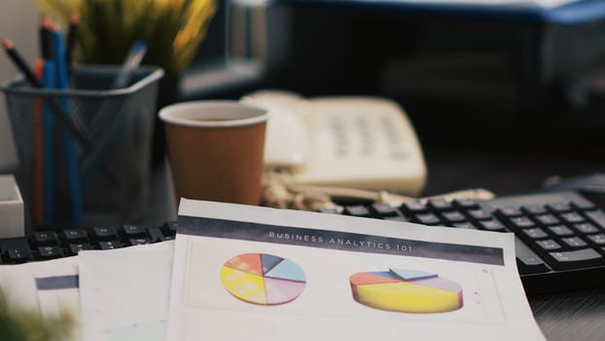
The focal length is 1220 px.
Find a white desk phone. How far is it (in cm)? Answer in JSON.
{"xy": [342, 142], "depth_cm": 110.8}
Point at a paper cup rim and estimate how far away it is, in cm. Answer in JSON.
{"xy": [213, 113], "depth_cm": 93.8}
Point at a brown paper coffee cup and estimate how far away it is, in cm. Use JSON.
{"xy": [216, 150], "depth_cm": 88.0}
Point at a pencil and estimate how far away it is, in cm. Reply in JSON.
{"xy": [66, 134], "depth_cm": 91.4}
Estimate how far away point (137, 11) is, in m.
1.046
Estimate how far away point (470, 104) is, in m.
1.242
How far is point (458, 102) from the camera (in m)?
1.252
